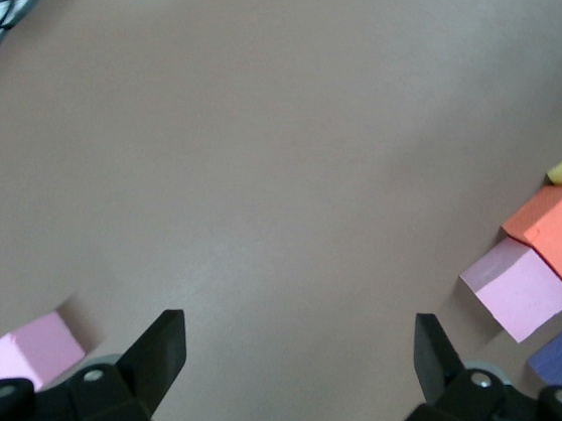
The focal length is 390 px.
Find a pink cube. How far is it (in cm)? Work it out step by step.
Position in the image: (518, 289)
Endpoints: (488, 311), (546, 264)
Size in the image = sqrt((546 - 488)**2 + (311 - 264)**2) = 75 px
Real size ~ 6.5 cm
Depth = focal length * real size / size in the image = 390 * 6.5 / 75 = 33.8 cm
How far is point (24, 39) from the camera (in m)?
0.434
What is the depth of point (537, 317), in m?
0.339
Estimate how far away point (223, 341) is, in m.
0.429
